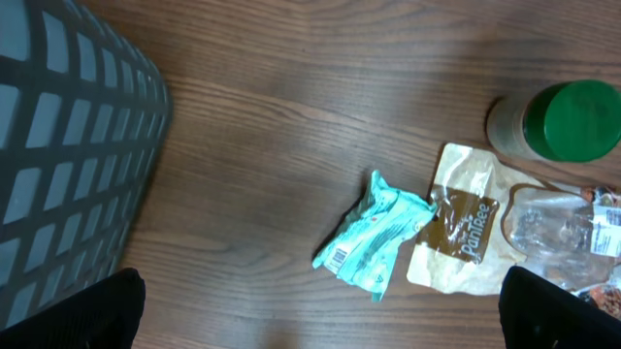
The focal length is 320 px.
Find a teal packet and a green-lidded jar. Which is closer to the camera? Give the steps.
Teal packet: at (391, 214), depth ≈ 30.7 cm
Green-lidded jar: at (555, 125), depth ≈ 24.7 cm
Compare the depths: 24.7 < 30.7
Closer: green-lidded jar
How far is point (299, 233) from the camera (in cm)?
34.1
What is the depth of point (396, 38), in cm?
31.8
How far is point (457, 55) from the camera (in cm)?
32.0
